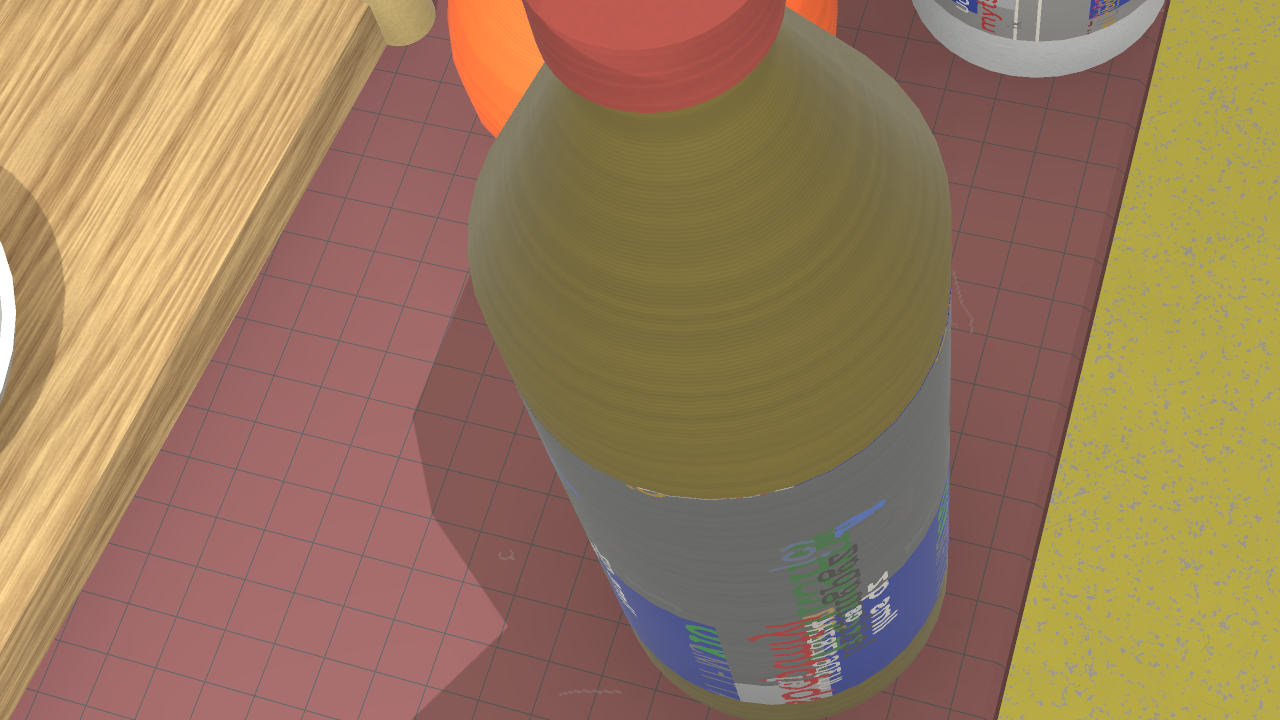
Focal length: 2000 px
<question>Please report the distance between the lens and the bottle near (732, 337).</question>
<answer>10.1 in.</answer>
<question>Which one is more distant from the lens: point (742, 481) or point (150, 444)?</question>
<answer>Point (150, 444).</answer>
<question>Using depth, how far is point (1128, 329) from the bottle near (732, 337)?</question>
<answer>38.2 in.</answer>
